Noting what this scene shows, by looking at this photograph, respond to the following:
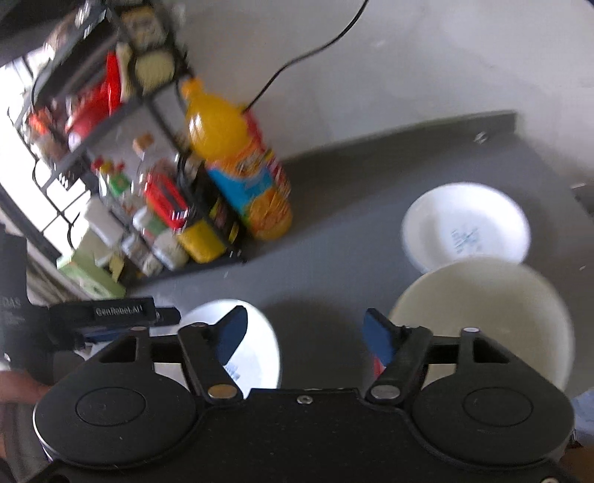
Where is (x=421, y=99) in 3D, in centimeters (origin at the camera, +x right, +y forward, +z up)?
(21.9, 43.4, 27.1)

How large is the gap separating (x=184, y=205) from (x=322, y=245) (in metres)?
0.23

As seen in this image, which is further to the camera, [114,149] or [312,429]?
[114,149]

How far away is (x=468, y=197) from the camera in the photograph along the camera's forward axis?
0.35 metres

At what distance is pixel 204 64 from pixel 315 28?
207mm

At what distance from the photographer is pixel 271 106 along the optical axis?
0.47 m

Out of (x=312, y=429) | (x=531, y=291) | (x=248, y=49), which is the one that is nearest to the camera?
(x=312, y=429)

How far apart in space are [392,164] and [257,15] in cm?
36.9

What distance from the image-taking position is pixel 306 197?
1.697 ft

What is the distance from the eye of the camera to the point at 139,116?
45.8 centimetres

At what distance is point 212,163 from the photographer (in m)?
0.36

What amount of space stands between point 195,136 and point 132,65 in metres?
0.14

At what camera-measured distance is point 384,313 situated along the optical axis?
0.31 m

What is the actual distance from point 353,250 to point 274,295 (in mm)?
131

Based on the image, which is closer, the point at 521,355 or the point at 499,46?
the point at 521,355

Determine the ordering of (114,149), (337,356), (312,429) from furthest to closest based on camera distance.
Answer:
(114,149)
(337,356)
(312,429)

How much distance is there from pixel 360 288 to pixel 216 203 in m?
0.26

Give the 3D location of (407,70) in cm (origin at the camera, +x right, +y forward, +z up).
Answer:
(18.3, 39.5, 30.9)

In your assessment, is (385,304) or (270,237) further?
(270,237)

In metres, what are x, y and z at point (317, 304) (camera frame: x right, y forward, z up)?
(0.018, 0.355, -0.079)

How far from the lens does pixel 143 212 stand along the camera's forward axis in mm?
434

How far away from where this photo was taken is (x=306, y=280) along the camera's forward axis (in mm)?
390

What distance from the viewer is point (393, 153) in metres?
0.51
